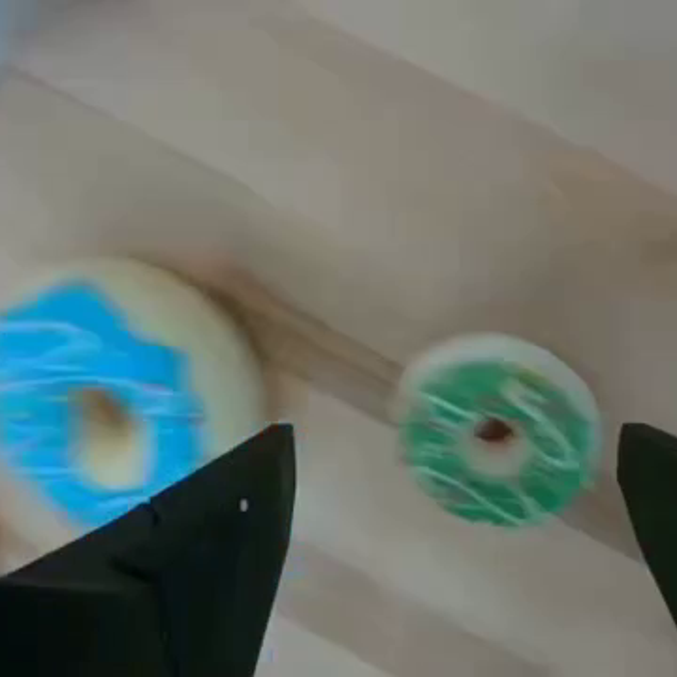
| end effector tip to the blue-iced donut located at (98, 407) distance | 10 centimetres |
